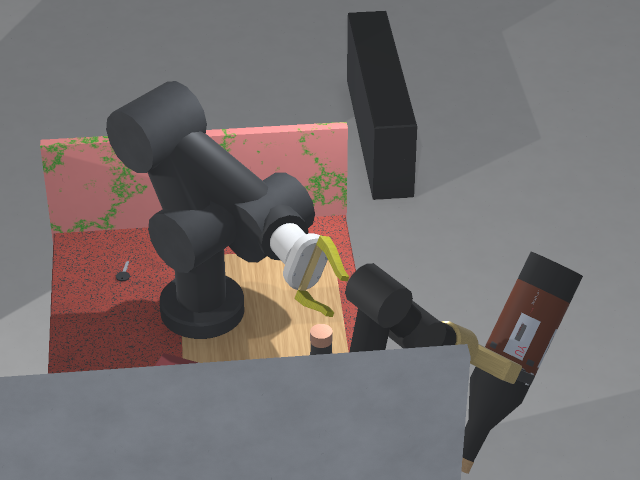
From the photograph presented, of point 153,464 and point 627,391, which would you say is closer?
point 153,464

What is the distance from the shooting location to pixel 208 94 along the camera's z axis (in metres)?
4.706

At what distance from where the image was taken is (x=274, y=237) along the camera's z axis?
246.9 centimetres

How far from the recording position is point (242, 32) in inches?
196.07

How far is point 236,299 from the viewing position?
2612 millimetres

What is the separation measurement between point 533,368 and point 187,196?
0.659m

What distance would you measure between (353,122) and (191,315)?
208.5cm

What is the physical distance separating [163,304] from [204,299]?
7.7 cm

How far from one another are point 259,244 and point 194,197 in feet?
0.410

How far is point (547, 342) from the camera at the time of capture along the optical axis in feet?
6.861

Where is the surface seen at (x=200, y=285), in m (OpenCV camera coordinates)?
(-0.191, 0.073, 2.551)

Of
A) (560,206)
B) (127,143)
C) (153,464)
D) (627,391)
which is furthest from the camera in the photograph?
(560,206)

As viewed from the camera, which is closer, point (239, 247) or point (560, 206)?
point (239, 247)

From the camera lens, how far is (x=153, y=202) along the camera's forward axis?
2866mm

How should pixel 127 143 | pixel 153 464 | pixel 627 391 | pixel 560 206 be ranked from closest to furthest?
pixel 153 464, pixel 127 143, pixel 627 391, pixel 560 206

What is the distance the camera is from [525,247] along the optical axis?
4143mm

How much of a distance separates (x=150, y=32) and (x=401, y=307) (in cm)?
328.6

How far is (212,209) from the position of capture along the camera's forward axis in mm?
2490

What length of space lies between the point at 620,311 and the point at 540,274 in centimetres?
192.5

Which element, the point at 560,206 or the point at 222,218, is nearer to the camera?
the point at 222,218

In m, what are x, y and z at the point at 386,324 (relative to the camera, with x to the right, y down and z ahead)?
(0.076, 0.097, 1.834)

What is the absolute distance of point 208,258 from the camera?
8.249 ft

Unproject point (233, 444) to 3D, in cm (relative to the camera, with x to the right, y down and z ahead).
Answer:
(-9.5, 22.4, 174.9)
